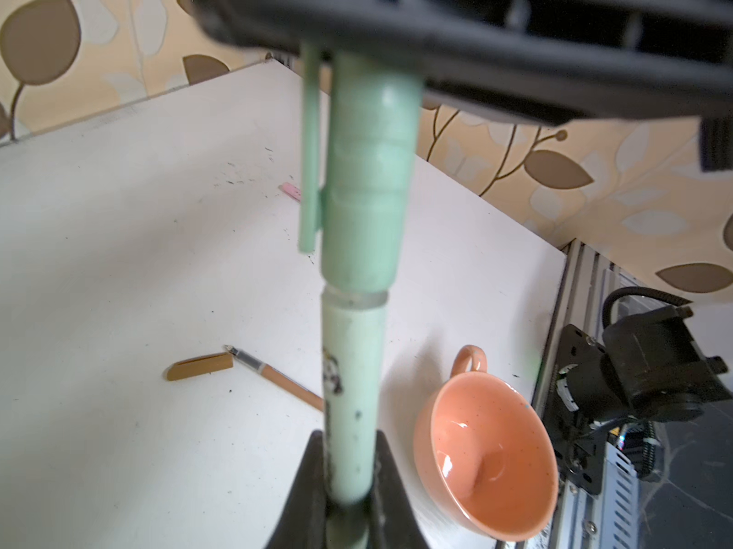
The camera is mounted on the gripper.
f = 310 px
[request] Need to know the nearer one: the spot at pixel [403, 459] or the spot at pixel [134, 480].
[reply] Comparing how far the spot at pixel [403, 459] and the spot at pixel [134, 480] are from the camera, the nearer is the spot at pixel [134, 480].
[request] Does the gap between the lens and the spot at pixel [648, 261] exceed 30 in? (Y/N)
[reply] N
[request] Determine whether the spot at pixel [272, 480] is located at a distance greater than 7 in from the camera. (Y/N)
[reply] Y
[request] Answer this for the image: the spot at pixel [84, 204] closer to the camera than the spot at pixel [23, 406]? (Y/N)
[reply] N
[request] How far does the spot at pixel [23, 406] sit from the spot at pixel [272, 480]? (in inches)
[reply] The distance separating the spot at pixel [272, 480] and the spot at pixel [23, 406] is roughly 8.6 in.
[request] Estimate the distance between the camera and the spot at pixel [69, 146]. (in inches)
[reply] The estimated depth of the spot at pixel [69, 146] from the camera is 15.3 in.
